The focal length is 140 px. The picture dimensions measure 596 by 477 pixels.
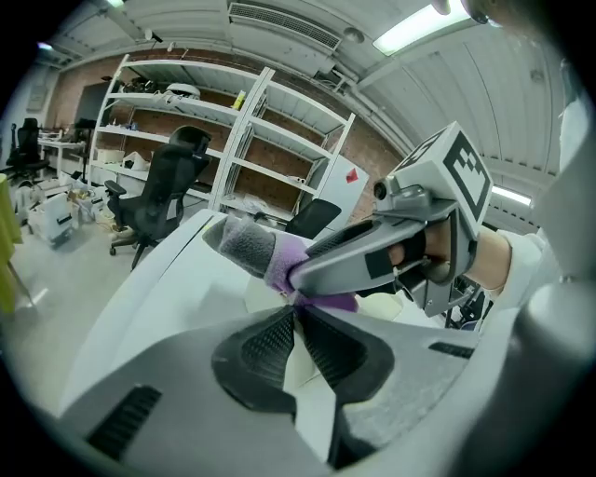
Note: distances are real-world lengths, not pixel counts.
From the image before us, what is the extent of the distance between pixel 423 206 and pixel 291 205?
214.2 centimetres

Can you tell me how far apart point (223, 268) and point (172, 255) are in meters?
0.099

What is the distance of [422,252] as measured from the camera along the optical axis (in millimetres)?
94

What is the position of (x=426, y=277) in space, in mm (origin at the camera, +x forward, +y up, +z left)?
(99, -37, -114)

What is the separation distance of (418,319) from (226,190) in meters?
2.205

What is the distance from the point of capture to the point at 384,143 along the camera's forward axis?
2.110 metres

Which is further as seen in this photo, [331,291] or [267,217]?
[267,217]

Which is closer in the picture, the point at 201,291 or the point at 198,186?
the point at 201,291

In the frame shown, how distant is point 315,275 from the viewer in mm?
97

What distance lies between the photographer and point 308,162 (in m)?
1.960

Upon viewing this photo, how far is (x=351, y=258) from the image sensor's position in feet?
0.296

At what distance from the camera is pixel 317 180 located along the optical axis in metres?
1.645

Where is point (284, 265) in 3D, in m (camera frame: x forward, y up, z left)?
(0.106, -0.022, 0.011)

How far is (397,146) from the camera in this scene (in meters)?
2.041

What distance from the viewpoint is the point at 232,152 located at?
3.790ft

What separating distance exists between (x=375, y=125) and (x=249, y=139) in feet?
6.452

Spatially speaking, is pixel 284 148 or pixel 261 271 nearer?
pixel 261 271

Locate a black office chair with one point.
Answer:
(158, 190)
